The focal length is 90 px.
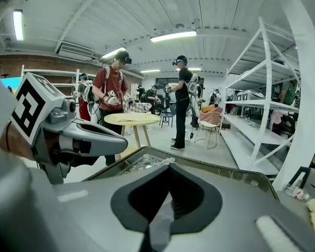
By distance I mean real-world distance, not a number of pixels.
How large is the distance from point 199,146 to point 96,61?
513.0cm

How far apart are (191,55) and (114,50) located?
2.939 meters

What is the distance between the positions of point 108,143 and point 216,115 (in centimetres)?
290.2

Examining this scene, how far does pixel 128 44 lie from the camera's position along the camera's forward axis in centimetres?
249.9

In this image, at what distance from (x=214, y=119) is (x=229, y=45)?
2.517 metres

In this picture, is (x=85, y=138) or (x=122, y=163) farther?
(x=122, y=163)

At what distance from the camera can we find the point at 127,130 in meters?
2.511

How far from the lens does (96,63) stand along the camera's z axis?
3362mm

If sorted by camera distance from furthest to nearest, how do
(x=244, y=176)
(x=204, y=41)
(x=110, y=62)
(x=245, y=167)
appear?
(x=110, y=62) > (x=204, y=41) > (x=245, y=167) > (x=244, y=176)

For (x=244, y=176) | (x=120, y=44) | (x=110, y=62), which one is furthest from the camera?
(x=110, y=62)

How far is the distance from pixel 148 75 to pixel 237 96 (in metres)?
4.924

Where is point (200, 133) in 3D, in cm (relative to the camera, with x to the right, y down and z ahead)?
(129.4, 24.4, 257.9)

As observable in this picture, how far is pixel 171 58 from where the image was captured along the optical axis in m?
3.580

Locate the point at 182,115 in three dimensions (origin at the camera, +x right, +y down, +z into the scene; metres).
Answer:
(0.443, -0.189, 1.589)

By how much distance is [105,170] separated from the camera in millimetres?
325

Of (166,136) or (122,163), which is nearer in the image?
(122,163)

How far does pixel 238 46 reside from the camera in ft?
5.205

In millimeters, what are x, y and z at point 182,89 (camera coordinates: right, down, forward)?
(419, -623, 1464)

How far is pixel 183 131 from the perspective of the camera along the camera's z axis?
165.8 cm

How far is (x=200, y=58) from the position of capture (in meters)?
3.130

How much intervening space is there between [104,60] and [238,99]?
529.7cm

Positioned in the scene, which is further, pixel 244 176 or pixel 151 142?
pixel 151 142

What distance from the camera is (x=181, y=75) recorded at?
4.582ft
